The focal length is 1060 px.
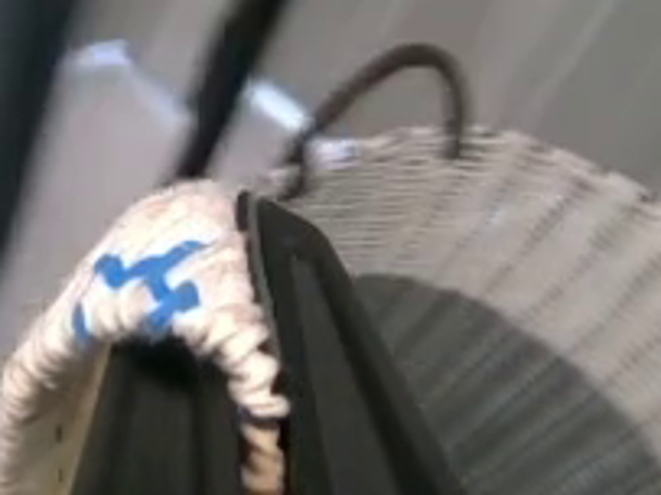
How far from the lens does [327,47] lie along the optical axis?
130.6 centimetres

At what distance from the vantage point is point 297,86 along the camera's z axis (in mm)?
1352

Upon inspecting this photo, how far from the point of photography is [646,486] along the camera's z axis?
806 mm

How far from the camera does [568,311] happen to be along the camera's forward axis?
0.787 meters

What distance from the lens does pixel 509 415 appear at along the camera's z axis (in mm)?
850

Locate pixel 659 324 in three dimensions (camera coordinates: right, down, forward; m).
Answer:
(0.221, 0.053, 0.772)

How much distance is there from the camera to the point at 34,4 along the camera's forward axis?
1.159ft

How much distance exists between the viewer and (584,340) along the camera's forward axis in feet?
2.612

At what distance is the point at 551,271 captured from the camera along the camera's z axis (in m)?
0.770

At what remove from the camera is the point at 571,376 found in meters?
0.815
